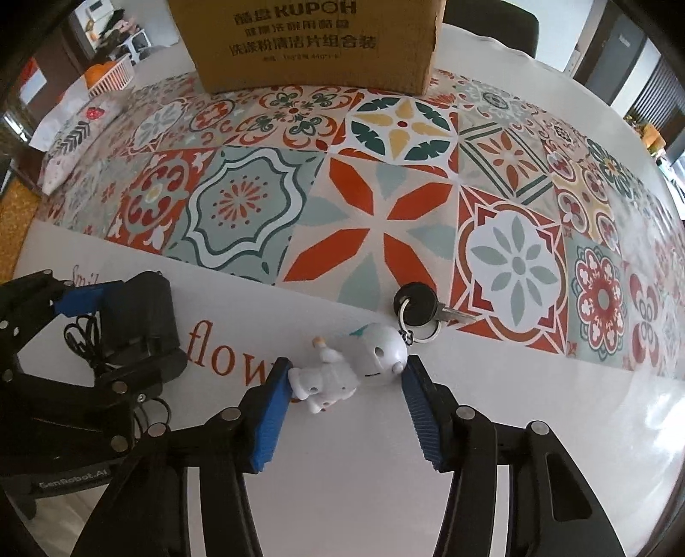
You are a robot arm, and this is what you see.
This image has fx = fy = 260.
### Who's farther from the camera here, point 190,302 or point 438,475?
point 190,302

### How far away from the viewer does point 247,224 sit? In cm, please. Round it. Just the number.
15

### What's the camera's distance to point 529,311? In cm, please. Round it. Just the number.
13

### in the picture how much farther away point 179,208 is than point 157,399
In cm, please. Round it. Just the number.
4

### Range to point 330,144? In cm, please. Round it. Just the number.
16

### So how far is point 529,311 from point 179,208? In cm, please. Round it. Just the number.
24

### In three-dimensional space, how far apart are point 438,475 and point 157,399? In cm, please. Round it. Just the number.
17

